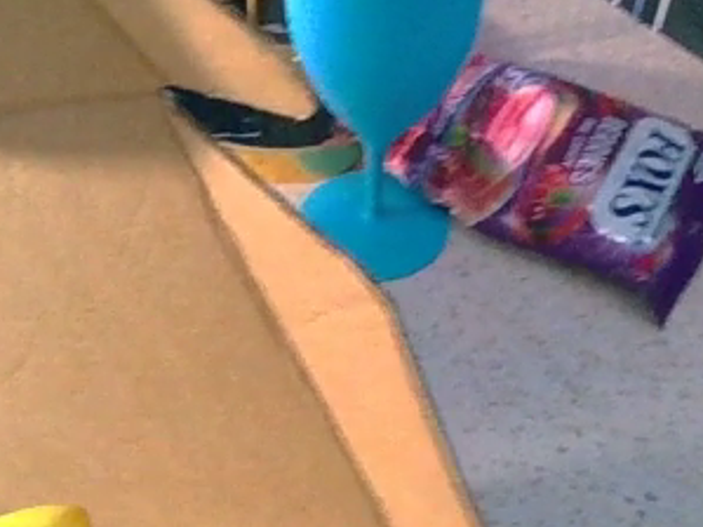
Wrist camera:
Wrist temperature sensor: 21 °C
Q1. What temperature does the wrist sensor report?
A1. 21 °C

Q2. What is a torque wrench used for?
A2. It is used to tighten bolts or nuts to a specific torque.

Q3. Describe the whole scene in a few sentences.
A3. A brown cardboard box fills the left side of the view, beside a pale speckled surface. On that surface are a blue stemmed cup, a purple packet with pictures of fruit or sweets on it, and a dark and yellowish item partly hidden behind the cardboard. A bit of something yellow shows at the bottom left corner.

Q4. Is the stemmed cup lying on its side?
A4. No, it is standing upright on its base.

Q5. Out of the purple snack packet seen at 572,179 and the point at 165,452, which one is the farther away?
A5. The purple snack packet seen at 572,179

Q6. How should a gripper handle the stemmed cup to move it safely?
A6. Grip it gently and keep it upright, since its narrow stem makes it easy to tip over.

